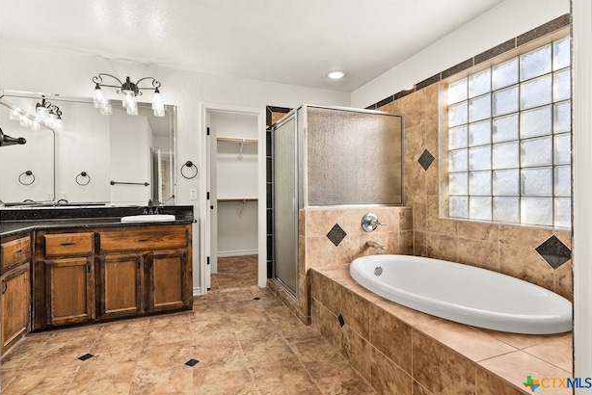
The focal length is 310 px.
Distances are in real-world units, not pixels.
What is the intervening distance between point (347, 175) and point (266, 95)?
1.46 meters

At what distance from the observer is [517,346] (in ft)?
4.07

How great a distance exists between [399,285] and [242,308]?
144 cm

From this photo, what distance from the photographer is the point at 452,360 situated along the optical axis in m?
1.21

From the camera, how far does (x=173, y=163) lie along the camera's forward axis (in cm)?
317

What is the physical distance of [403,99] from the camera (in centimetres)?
300

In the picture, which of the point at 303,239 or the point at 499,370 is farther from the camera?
the point at 303,239

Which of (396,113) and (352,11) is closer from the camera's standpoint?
(352,11)

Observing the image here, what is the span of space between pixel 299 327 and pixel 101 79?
2.87 metres

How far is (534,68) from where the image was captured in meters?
2.01

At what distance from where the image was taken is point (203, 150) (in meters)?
3.27

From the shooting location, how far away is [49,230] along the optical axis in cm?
238

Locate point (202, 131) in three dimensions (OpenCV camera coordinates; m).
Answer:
(-0.99, -0.70, 3.26)

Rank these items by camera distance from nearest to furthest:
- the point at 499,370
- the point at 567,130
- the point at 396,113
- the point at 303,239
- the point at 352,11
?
1. the point at 499,370
2. the point at 567,130
3. the point at 352,11
4. the point at 303,239
5. the point at 396,113

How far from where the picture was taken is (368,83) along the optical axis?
3.55 m

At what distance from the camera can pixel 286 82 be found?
11.7 ft

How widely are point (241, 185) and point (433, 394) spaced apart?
4.25 metres

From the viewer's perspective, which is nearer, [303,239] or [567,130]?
[567,130]

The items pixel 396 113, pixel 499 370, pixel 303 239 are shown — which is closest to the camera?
pixel 499 370

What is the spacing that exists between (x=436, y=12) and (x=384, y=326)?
7.05 feet

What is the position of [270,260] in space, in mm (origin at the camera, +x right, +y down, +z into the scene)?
(-295, 730, 3545)

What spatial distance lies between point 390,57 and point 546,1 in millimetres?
1245

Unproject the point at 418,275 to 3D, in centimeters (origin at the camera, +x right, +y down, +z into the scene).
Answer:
(100, 63, 248)
